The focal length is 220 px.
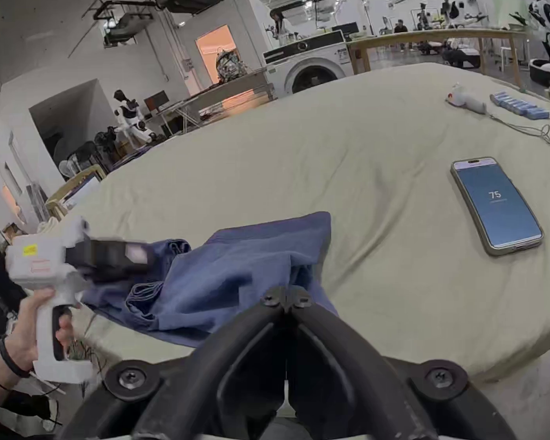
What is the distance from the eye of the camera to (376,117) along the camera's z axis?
441mm

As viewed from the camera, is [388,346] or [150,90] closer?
[388,346]

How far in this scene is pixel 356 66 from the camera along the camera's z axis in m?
1.252

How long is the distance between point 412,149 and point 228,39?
6.924 metres

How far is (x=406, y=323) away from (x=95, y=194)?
1.356 meters

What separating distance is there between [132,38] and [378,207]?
761.5 cm

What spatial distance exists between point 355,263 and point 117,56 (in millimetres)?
6829

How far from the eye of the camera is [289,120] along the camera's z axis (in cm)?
64.6

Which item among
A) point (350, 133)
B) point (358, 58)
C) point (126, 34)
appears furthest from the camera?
point (126, 34)

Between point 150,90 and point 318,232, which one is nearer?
point 318,232

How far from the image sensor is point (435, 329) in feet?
0.429

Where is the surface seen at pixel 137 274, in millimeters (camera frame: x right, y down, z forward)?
(-182, 78, 258)

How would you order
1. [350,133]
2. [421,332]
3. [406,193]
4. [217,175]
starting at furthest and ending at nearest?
[217,175] → [350,133] → [406,193] → [421,332]

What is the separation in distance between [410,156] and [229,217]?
0.304 metres

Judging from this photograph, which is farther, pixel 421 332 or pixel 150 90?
pixel 150 90

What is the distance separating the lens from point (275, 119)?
71.2cm

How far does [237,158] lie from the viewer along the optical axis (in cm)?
54.3

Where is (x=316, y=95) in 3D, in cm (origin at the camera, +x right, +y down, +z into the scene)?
(16.8, -50.4, 79.9)

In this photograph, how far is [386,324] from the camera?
0.155 m

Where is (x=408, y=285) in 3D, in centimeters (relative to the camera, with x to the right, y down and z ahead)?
(11.4, 6.1, 16.9)

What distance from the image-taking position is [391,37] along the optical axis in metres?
1.007

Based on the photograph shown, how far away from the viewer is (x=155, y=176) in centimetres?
70.2

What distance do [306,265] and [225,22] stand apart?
708.8 centimetres
